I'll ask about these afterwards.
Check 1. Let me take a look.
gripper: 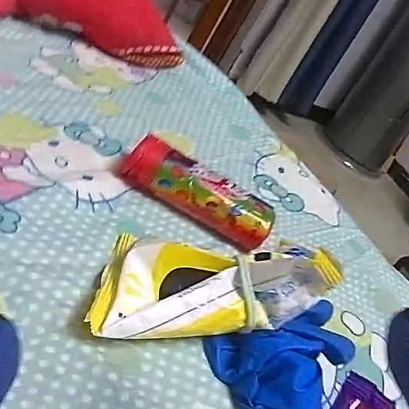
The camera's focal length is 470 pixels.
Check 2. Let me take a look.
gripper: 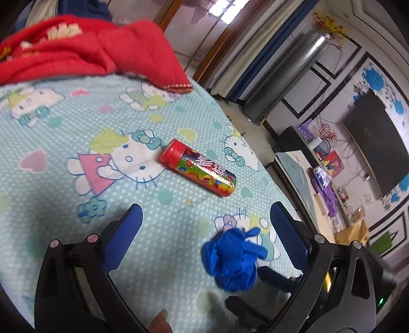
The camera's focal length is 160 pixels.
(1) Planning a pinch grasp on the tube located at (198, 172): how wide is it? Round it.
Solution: 3 centimeters
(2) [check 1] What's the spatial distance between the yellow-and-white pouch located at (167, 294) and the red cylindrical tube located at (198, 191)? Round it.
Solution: 9 centimeters
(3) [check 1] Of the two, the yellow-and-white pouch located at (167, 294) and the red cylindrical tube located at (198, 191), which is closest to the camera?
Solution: the yellow-and-white pouch
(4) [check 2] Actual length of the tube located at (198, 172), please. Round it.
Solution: 10 centimeters
